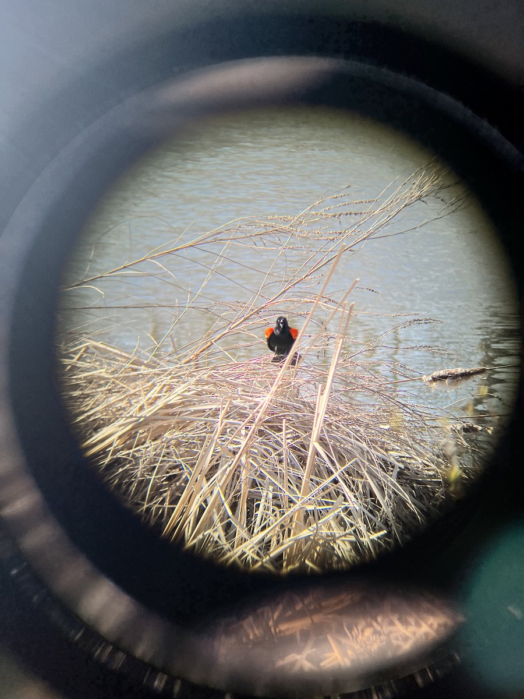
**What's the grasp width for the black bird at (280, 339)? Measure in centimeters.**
I'd estimate 10.3 cm.

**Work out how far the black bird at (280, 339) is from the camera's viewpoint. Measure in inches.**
Its depth is about 66.6 in.

